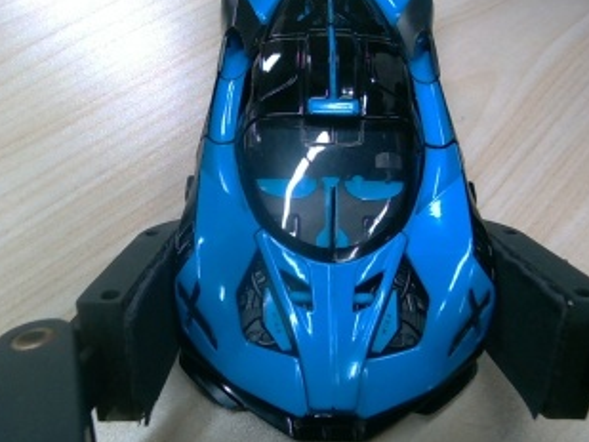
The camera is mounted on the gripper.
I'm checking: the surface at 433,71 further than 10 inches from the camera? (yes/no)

No

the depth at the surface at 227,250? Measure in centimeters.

I'd estimate 7.9 centimeters.

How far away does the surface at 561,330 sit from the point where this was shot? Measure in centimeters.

About 6.4 centimeters from the camera.

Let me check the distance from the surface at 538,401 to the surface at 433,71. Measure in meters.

~0.075 meters

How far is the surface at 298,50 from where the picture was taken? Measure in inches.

Close to 3.6 inches.

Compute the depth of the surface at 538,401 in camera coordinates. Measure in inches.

2.7 inches from the camera.

